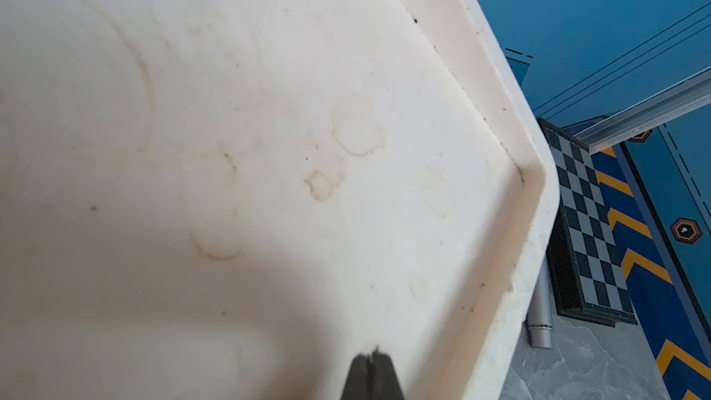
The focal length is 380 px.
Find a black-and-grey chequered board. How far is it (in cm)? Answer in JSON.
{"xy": [605, 294], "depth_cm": 60.2}
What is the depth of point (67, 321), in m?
0.078
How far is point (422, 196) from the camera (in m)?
0.149
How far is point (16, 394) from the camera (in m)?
0.071
